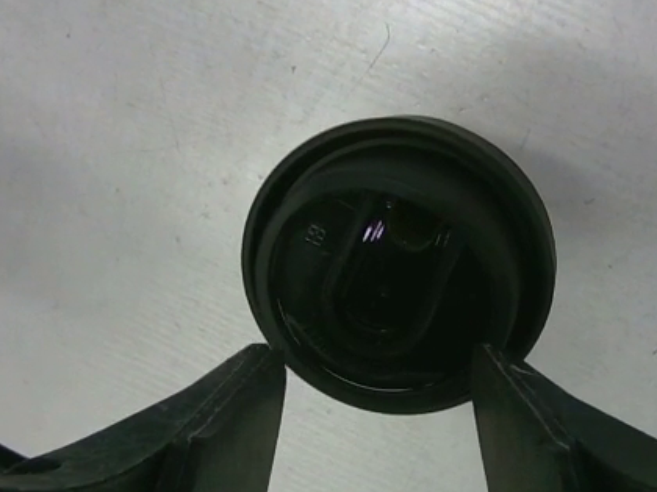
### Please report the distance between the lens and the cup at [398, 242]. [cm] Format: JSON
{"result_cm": 15.4}

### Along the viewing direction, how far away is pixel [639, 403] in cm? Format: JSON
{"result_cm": 26.1}

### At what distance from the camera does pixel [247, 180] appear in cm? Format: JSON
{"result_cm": 28.0}

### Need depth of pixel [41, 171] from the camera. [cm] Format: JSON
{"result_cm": 31.0}

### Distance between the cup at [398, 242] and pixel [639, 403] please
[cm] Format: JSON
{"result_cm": 17.5}

